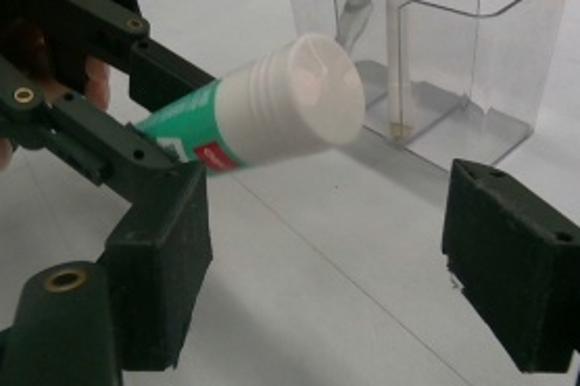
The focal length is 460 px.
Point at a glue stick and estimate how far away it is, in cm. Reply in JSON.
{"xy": [280, 111], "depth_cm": 10.1}
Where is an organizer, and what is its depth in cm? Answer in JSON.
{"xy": [476, 19], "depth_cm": 16.5}
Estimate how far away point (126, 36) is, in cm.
15.0
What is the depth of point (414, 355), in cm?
16.5
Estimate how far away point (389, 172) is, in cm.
23.6
